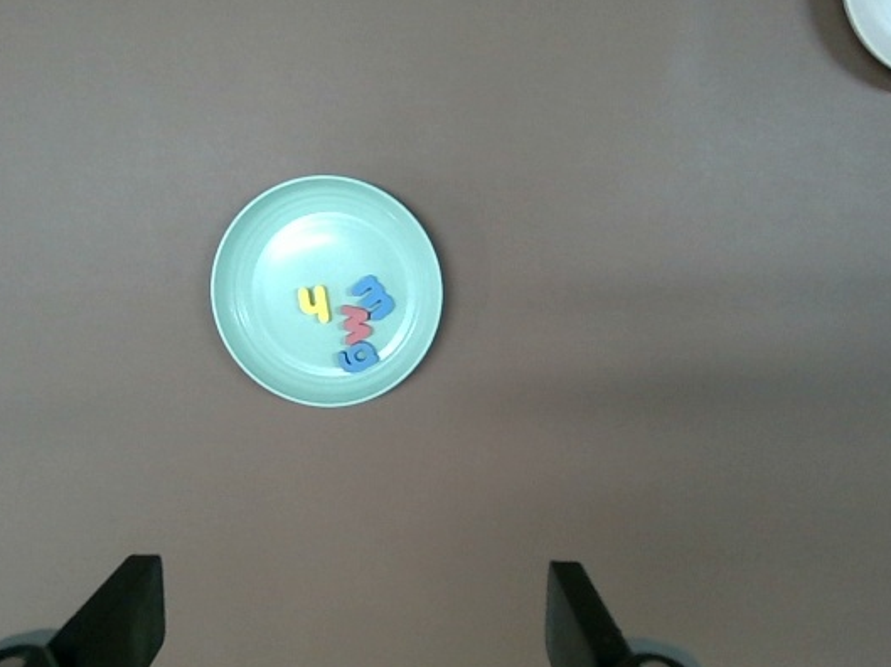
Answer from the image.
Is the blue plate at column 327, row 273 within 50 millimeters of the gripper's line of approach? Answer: No.
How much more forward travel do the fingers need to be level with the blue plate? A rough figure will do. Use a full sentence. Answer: For the fingertips to be even with the blue plate, the arm must advance 423 millimeters.
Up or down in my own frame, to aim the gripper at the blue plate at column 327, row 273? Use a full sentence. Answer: To aim directly at the blue plate at column 327, row 273, the end effector must shift, in its own frame, up.
